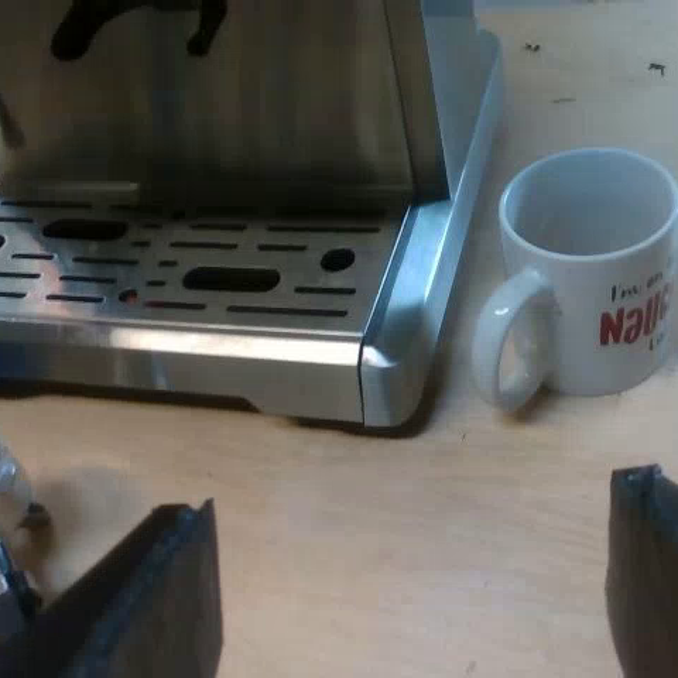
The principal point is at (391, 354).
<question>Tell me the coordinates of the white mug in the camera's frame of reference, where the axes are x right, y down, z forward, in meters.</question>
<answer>(0.088, -0.034, 0.382)</answer>
